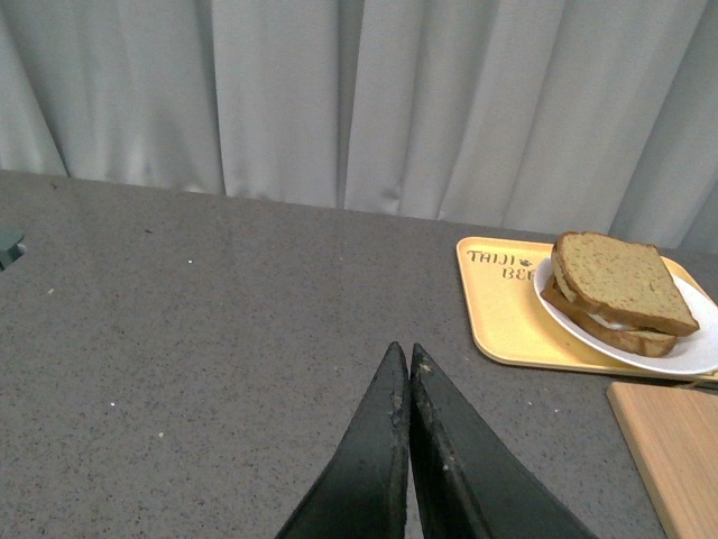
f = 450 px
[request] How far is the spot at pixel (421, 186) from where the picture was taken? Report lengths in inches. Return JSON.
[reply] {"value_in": 25.9}
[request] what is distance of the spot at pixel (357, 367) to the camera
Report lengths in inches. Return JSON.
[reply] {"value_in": 17.2}
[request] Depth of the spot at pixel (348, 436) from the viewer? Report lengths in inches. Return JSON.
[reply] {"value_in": 2.7}
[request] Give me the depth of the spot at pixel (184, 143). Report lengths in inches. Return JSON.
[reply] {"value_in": 26.0}
